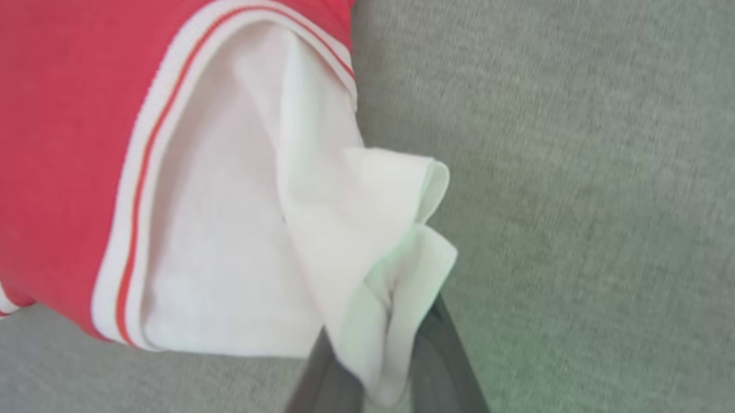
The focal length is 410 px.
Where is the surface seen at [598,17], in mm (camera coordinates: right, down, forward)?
(81, -66, 136)

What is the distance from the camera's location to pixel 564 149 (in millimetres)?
132

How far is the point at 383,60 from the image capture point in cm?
14.3

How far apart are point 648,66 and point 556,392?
0.369 feet

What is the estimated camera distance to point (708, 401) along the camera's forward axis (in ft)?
0.402

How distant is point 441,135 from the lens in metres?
0.138

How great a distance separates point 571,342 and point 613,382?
17 millimetres

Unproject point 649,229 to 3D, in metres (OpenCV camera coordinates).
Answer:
(0.091, 0.008, 0.128)

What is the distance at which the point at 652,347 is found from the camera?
0.125 m

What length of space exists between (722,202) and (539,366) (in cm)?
8.0

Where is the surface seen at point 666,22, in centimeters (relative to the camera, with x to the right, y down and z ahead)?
(10.5, -6.4, 13.3)

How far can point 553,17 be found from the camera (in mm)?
137

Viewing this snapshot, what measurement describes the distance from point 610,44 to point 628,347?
101 mm

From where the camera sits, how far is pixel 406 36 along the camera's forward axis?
0.467 feet

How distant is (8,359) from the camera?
16.1 centimetres

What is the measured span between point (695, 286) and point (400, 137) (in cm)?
10.6

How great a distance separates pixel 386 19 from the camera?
0.144 m

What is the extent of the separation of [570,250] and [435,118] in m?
0.062
